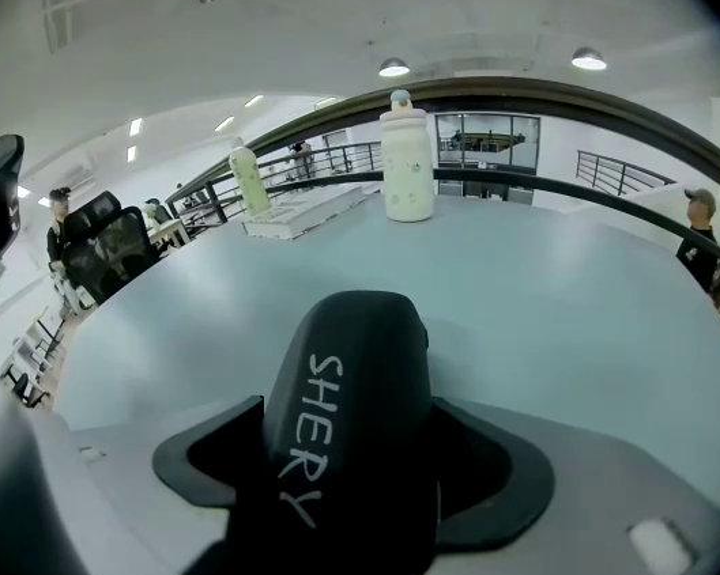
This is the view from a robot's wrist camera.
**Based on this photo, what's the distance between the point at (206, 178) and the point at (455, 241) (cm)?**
160.8 cm

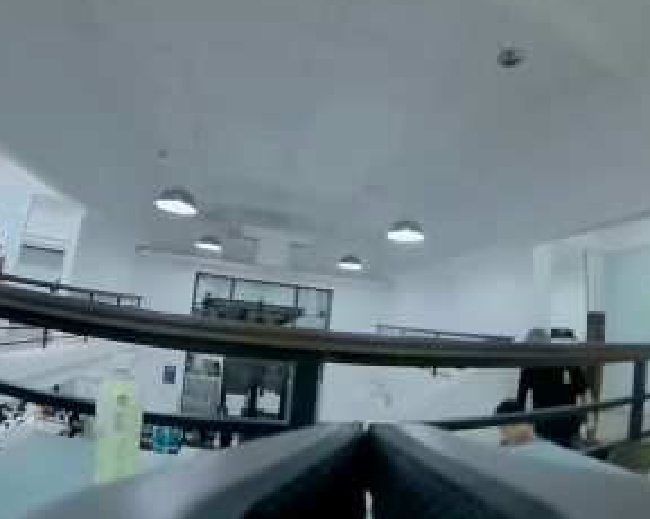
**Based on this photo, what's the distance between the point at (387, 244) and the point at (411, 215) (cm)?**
75.1 cm

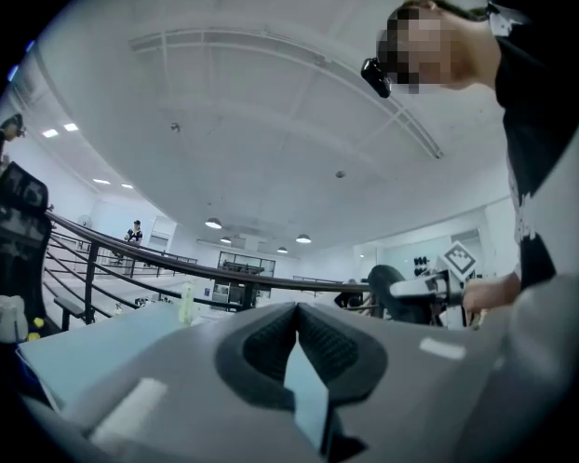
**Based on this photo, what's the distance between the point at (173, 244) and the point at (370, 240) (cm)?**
711.3 cm

